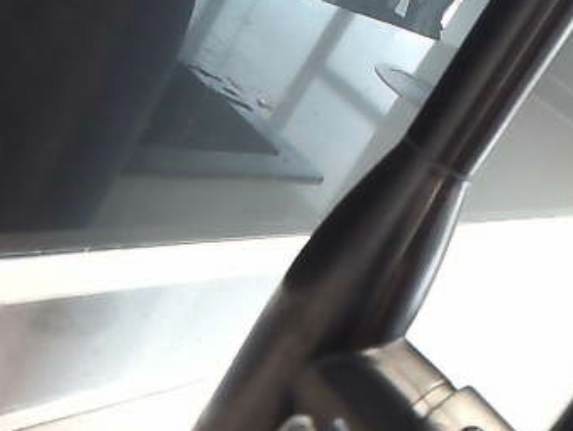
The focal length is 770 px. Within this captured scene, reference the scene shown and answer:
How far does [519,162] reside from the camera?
49.6 centimetres

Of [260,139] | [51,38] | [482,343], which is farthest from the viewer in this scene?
[482,343]

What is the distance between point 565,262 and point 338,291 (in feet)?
1.592

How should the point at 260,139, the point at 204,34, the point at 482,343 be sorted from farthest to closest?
the point at 482,343
the point at 260,139
the point at 204,34

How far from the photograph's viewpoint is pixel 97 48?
229mm

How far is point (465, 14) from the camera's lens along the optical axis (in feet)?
1.087

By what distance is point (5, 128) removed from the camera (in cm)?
22.8

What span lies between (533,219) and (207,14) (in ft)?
1.312

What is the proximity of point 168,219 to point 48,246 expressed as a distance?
0.157 ft

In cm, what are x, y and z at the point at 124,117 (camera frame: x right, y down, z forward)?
(-5.1, -3.1, 25.2)

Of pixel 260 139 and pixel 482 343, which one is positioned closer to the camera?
pixel 260 139

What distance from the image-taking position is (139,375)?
0.295 meters

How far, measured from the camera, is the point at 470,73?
199mm

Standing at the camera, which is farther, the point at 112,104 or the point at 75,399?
the point at 75,399

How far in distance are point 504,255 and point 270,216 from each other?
249 mm

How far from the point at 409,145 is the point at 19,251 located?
0.406ft

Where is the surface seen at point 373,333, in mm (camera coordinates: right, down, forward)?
(25, 33, 221)

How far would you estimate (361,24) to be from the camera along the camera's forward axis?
294 mm

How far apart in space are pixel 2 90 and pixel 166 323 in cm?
10.3

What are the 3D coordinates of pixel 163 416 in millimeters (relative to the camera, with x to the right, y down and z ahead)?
(-44, 73, 299)

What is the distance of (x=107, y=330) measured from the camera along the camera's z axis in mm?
267

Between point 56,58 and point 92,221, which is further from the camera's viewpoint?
point 92,221

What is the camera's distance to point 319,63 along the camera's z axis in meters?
0.293
